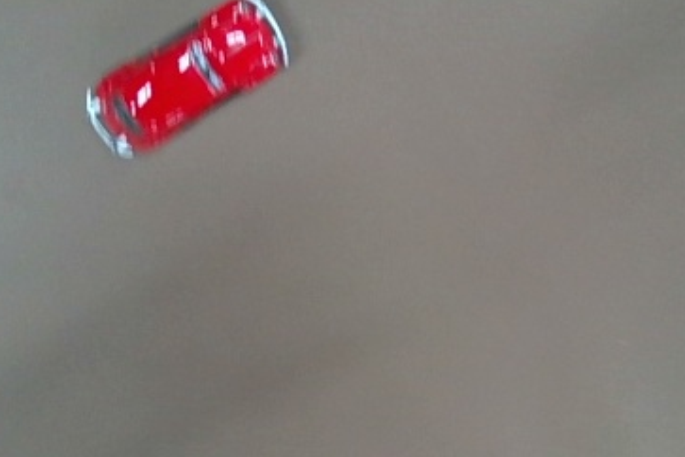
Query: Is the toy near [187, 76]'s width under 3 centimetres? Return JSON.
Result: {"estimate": false}
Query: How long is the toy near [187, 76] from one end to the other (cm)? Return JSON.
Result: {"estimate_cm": 12.2}
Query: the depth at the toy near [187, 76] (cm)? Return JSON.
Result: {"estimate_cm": 40.5}
